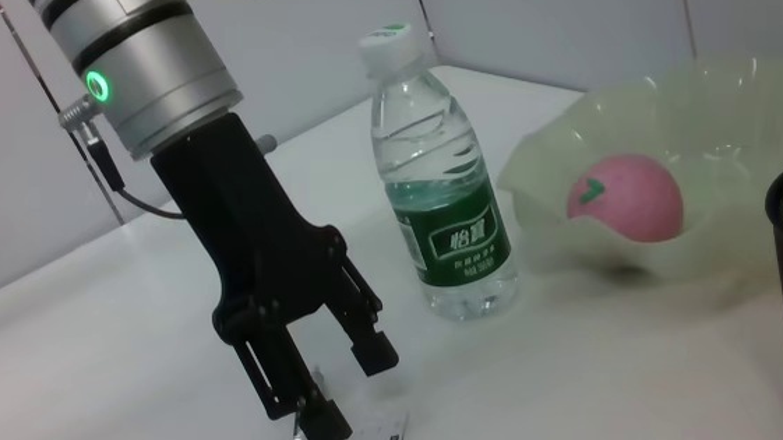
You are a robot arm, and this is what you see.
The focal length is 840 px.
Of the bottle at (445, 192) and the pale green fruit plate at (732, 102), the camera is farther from the pale green fruit plate.
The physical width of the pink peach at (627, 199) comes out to 5.9 cm.
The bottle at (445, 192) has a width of 5.8 cm.
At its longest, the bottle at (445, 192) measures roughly 18.0 cm.
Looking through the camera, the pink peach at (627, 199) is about 47.5 cm away.
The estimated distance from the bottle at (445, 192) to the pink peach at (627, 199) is 10.2 cm.
